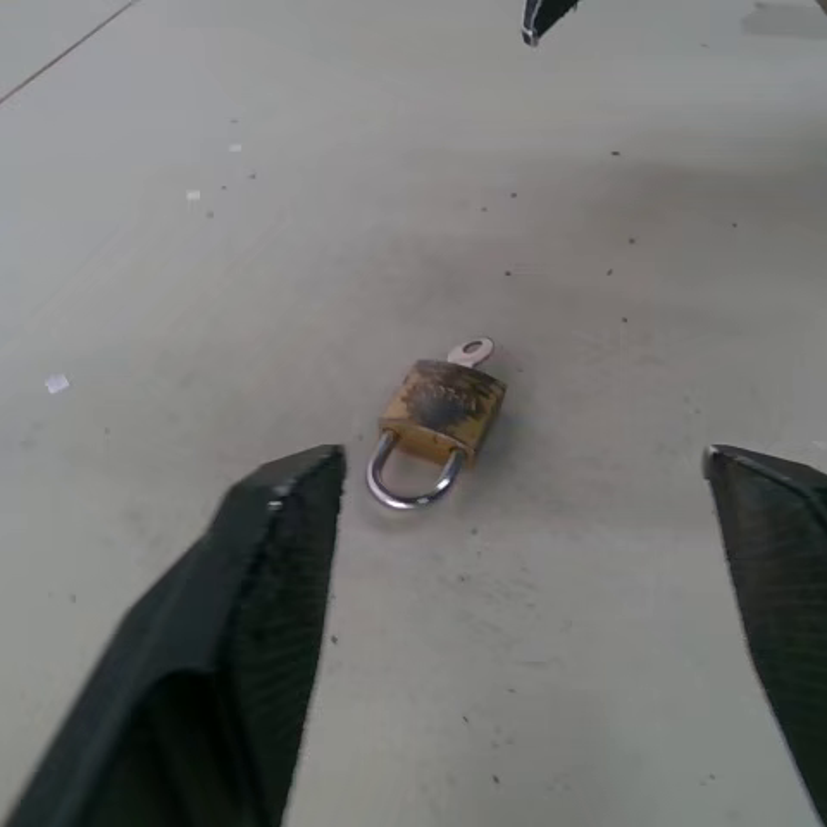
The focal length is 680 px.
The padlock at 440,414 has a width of 23 millimeters.
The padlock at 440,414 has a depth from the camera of 154 millimeters.
